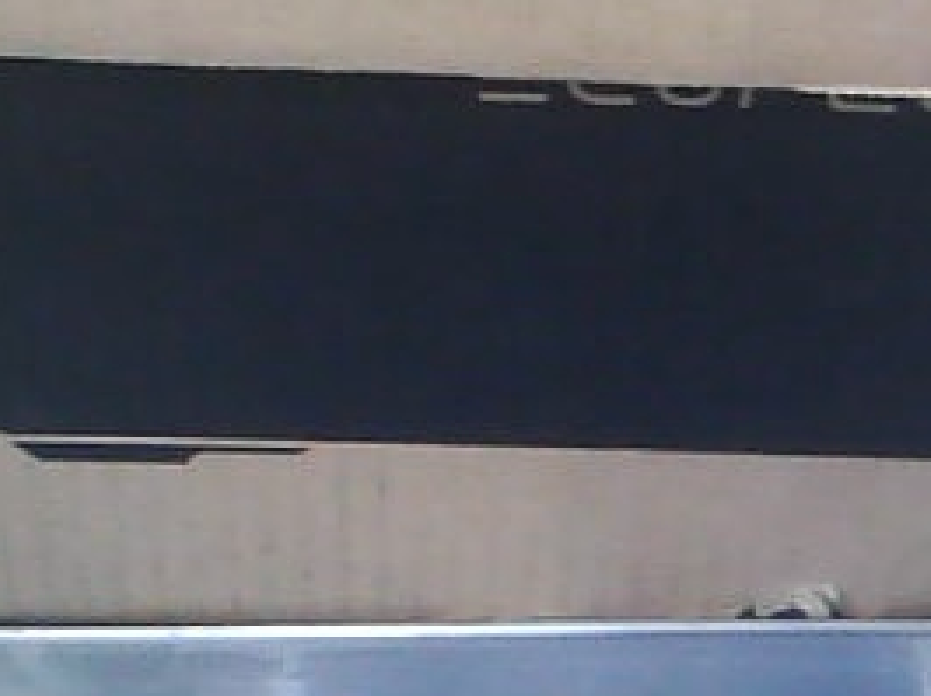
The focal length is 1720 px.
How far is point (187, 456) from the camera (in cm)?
27.5
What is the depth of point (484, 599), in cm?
29.2
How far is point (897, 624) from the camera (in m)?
0.292
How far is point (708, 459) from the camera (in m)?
0.276
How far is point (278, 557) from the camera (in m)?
0.287
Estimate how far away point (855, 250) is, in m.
0.255
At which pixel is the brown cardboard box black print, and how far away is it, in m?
(236, 78), 0.240 m
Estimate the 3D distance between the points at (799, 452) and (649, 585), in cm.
3.8
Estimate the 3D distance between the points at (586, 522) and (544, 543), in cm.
0.8
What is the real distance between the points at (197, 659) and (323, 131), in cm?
10.6
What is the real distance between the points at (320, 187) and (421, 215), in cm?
1.5
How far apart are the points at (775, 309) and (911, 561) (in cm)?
5.9
